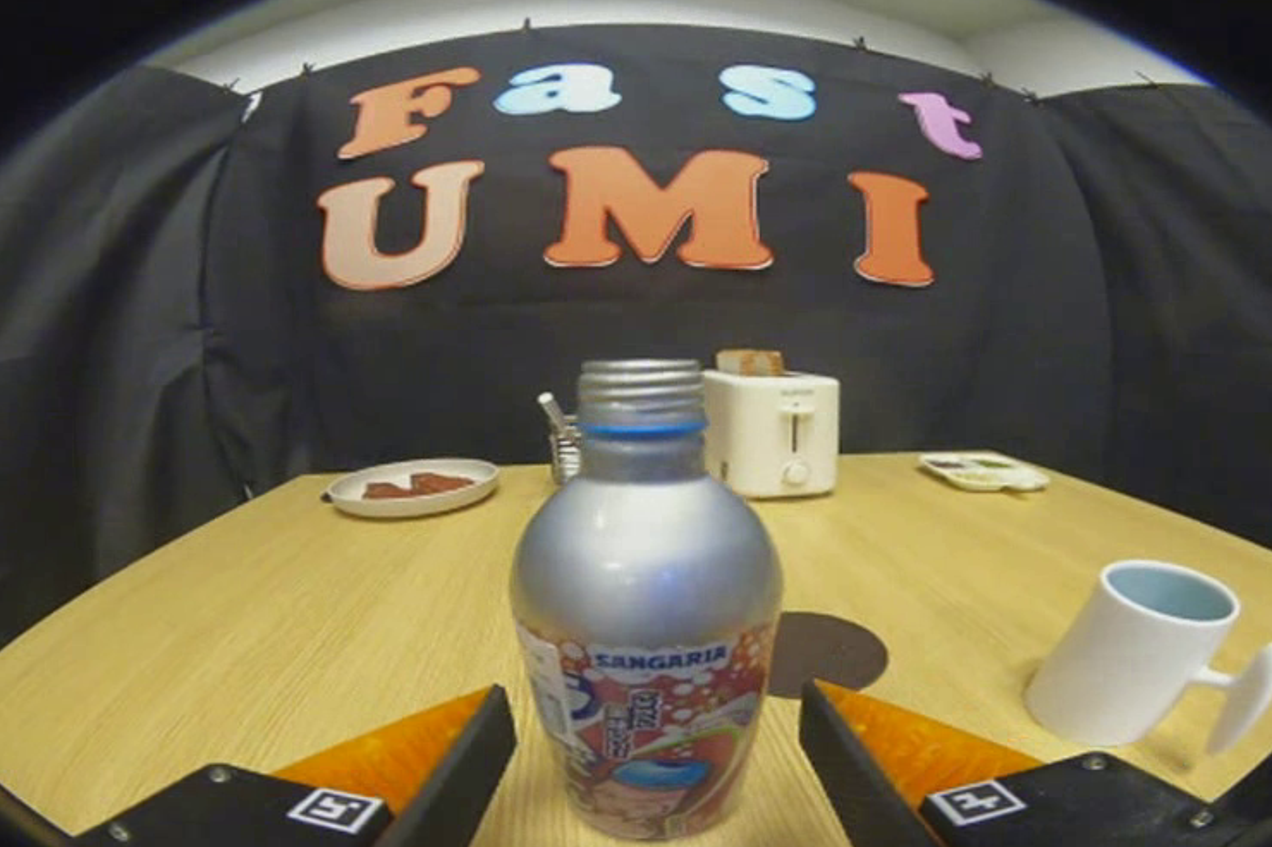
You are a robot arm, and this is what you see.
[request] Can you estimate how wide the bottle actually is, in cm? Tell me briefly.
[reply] Somewhere near 6.3 centimetres.
